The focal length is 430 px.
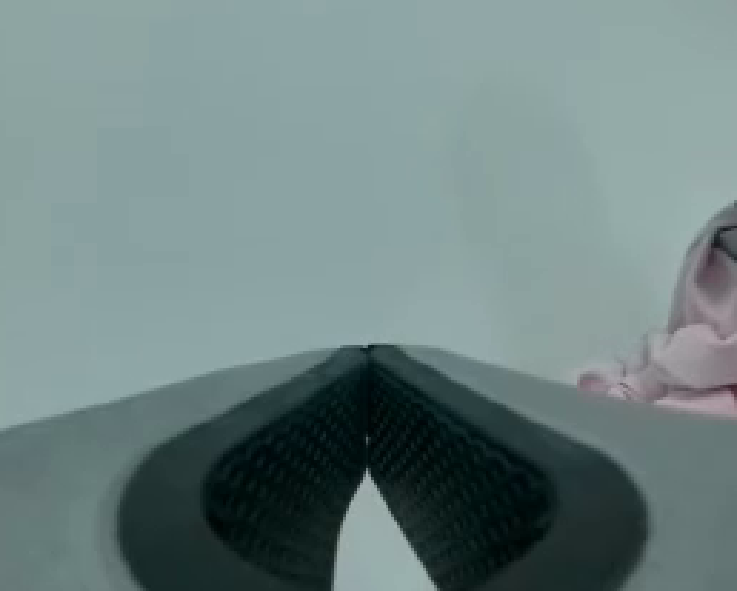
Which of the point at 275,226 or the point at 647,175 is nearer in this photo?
the point at 275,226

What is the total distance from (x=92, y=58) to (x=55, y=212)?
213 mm

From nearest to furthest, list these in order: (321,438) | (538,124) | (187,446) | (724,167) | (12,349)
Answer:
(187,446) < (321,438) < (12,349) < (538,124) < (724,167)

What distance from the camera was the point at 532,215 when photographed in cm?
56.8

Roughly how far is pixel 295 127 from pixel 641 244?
541 mm

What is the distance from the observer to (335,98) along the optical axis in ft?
1.695

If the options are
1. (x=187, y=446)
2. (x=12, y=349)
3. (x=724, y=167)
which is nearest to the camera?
(x=187, y=446)

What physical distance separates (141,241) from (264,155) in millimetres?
181

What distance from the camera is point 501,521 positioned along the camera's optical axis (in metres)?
0.081

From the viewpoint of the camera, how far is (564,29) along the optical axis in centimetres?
57.9

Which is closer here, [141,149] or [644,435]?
[644,435]

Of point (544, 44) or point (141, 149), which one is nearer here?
point (141, 149)

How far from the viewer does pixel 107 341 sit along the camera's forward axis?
1.574 ft

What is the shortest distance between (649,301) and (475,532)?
65.4cm

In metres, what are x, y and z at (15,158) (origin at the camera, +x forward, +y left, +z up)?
(0.448, 0.455, 0.142)

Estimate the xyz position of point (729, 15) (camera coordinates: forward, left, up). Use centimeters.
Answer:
(66.8, -85.1, 56.8)

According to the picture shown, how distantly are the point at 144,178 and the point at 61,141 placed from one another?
0.128 metres

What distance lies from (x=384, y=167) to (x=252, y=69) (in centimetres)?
21.8

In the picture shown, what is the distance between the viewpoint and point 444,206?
0.545 metres

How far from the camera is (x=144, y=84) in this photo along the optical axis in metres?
0.473

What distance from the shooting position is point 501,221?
55.9 centimetres

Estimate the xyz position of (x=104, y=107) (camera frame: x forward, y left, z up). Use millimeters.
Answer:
(465, 344, 219)

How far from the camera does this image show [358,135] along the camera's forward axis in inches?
20.59
